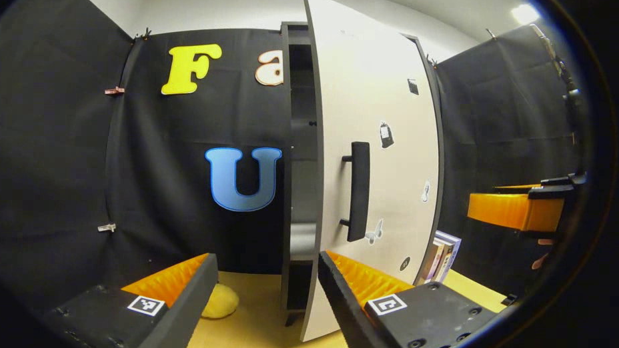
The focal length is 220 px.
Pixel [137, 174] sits 686mm from the camera.
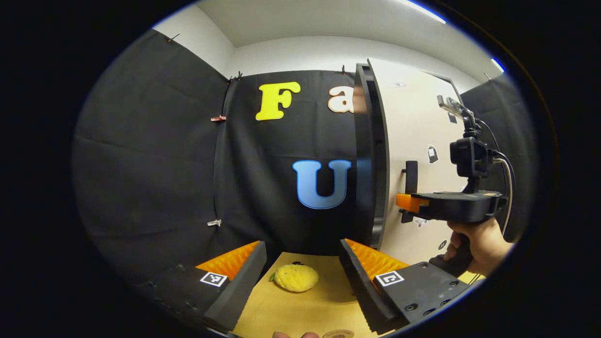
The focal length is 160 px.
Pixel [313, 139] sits 811mm from the camera.
